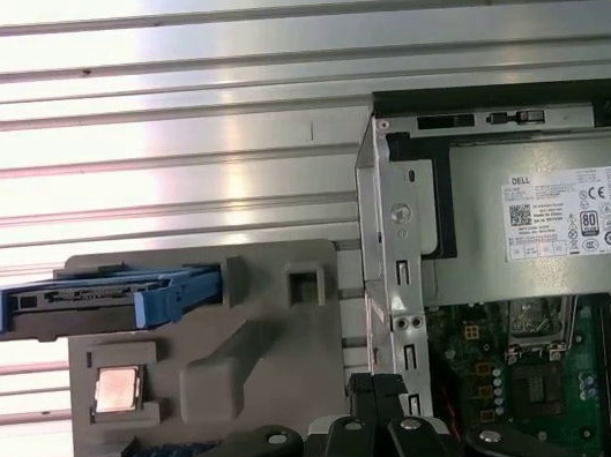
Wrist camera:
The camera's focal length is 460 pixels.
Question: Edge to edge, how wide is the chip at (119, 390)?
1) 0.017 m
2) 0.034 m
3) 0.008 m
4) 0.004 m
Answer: 2

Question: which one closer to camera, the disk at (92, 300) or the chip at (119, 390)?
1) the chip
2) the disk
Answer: 2

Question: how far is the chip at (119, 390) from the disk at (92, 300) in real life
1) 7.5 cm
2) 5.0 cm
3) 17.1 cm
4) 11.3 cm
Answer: 3

